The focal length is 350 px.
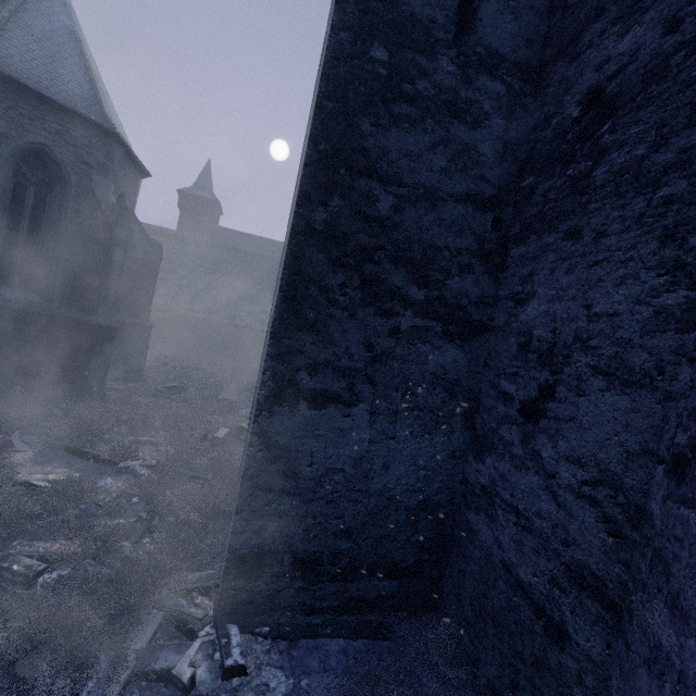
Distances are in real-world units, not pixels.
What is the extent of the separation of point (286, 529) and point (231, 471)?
4.03 meters

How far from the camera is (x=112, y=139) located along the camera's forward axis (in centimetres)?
976

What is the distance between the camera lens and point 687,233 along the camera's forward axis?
2.24 meters

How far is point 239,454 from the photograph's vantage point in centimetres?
732

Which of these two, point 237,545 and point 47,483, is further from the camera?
point 47,483

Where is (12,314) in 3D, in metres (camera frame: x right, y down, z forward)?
(-8.20, -0.81, 8.51)

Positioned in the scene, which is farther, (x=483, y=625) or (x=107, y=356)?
(x=107, y=356)

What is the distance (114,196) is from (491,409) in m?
12.0

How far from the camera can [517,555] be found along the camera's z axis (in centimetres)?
307

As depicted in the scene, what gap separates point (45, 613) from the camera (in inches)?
112

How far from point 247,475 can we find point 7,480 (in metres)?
4.62

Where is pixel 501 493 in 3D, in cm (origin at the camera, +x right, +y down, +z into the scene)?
(150, 141, 338)

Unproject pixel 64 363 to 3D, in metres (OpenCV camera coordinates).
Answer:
(-7.59, 0.42, 9.32)

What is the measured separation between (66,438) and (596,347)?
8.91 metres

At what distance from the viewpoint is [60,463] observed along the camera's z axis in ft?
20.2

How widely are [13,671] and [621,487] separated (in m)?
4.54

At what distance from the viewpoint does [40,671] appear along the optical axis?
2625 mm

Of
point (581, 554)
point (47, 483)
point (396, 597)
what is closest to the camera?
point (581, 554)

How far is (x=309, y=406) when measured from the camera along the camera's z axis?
354 cm

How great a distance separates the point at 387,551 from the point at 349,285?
2.92 metres

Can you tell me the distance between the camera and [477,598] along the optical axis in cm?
343

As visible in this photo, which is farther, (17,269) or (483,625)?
(17,269)

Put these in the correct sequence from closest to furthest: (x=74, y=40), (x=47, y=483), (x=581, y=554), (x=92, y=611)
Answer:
(x=581, y=554) → (x=92, y=611) → (x=47, y=483) → (x=74, y=40)
